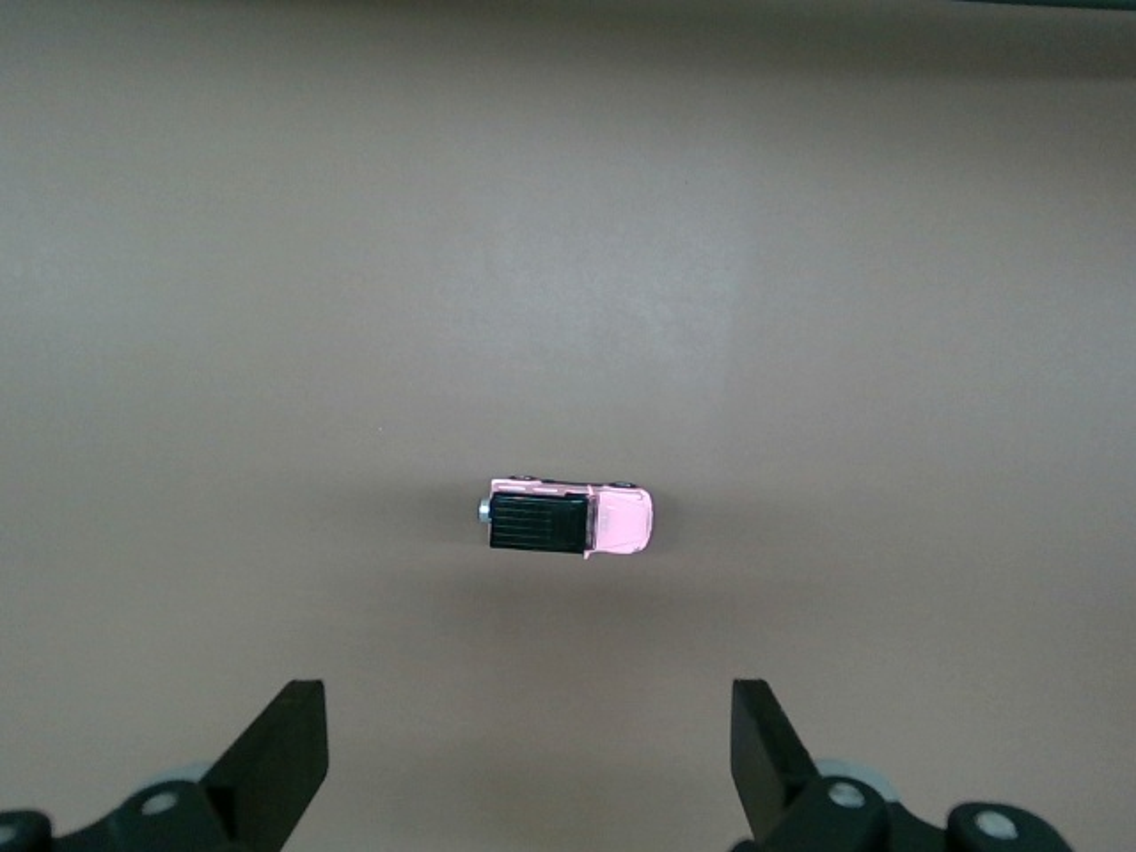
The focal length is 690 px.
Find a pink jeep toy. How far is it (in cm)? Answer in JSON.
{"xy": [551, 515], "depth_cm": 50.3}
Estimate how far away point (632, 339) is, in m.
0.540
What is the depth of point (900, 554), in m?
0.548
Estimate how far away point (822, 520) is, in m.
0.548
